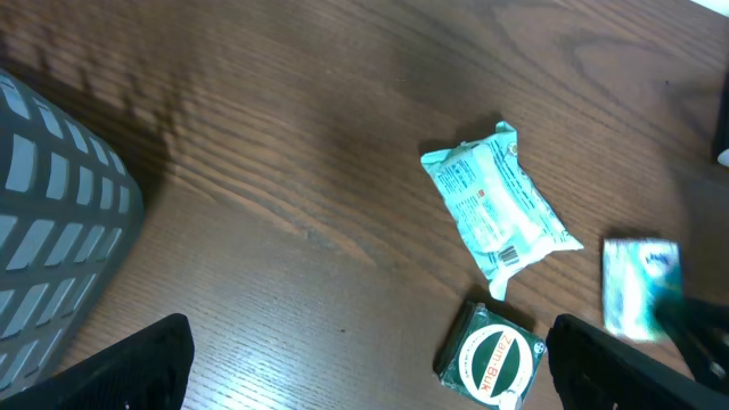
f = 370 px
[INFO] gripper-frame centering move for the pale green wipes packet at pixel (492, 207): right by 9.4 cm, down by 5.1 cm
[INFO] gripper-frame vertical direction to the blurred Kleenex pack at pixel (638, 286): down
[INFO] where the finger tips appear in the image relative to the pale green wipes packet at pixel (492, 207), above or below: below
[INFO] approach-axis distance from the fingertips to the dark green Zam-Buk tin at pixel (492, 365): 11.9 cm
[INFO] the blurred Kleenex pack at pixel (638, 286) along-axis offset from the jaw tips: 15.8 cm
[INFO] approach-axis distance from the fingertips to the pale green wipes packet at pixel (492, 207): 17.8 cm
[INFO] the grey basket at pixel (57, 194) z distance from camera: 16.6 cm
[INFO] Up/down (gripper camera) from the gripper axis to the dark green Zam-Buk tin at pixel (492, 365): down
